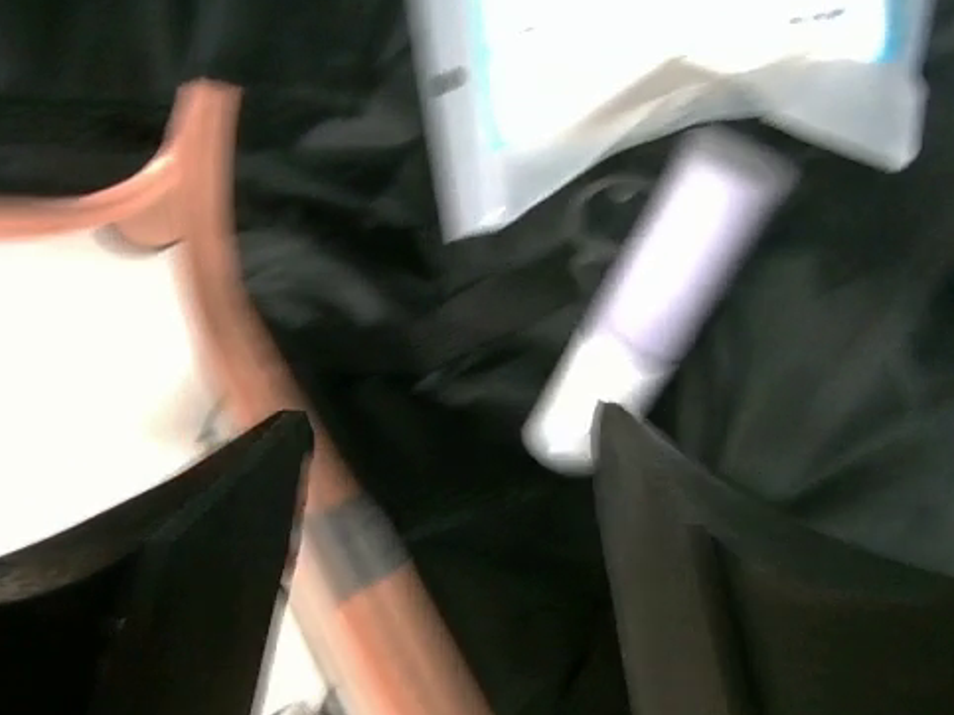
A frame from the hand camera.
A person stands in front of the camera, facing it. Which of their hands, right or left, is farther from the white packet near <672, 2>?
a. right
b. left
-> a. right
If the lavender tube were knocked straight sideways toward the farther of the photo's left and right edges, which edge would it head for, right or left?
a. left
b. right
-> a. left
